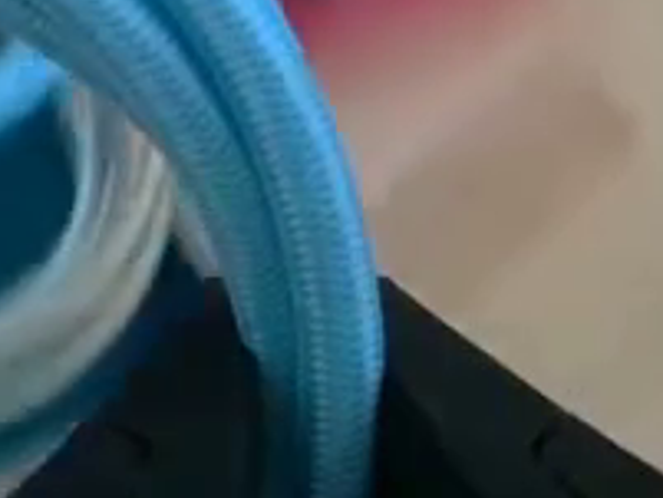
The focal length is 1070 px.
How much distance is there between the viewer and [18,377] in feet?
0.893

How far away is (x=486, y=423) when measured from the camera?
0.253ft

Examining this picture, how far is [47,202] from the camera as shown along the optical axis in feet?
0.971

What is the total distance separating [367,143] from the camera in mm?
370

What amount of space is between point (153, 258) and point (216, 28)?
22.0 centimetres

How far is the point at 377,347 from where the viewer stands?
88 millimetres

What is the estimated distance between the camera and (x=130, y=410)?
0.076m

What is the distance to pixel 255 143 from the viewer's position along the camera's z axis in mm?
73

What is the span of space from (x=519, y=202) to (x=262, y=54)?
324mm

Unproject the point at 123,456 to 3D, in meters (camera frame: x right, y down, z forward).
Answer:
(-0.014, 0.013, 0.070)

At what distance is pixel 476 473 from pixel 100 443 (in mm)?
24

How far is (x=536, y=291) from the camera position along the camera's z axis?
38.2cm

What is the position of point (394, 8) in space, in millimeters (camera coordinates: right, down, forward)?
(22, -87, 386)

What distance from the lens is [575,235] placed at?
15.48 inches

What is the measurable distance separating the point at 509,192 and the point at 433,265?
0.042m

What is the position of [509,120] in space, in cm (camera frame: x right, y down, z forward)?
(6.3, -4.7, 39.4)
